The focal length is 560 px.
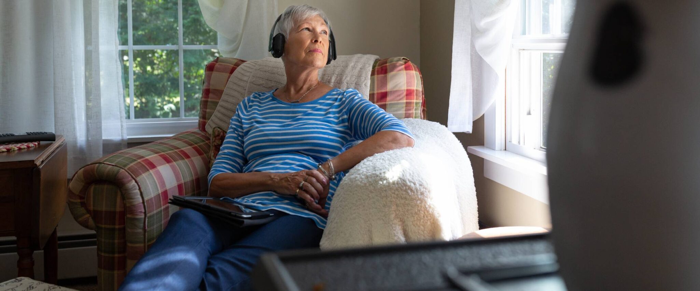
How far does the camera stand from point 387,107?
2049mm

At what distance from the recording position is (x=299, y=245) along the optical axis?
1398mm

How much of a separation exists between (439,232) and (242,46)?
1.70m

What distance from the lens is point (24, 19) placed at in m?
2.31

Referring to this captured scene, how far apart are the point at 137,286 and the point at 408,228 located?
54 centimetres

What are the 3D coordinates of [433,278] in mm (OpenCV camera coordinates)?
(44, 71, 297)

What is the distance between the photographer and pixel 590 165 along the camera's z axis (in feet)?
0.86

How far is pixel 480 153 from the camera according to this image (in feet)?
6.63

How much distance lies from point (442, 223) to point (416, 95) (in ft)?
3.28

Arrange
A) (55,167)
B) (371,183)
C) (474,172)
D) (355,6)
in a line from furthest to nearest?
(355,6) → (474,172) → (55,167) → (371,183)

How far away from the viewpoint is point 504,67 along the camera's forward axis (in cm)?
171

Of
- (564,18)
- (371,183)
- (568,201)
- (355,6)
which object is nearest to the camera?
(568,201)

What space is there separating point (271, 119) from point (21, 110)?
4.05ft

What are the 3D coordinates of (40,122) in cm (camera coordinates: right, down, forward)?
(-133, -10, 240)

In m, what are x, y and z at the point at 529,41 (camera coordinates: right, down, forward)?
(0.56, -0.32, 1.74)

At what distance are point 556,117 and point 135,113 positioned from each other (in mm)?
2765

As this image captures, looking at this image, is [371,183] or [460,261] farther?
[371,183]

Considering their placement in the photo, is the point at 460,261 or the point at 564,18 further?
the point at 564,18

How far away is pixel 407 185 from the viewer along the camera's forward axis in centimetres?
115

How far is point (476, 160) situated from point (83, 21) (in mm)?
1760

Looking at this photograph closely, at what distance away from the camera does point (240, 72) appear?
7.12 feet

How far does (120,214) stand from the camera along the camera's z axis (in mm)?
1502

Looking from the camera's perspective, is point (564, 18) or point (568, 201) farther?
point (564, 18)
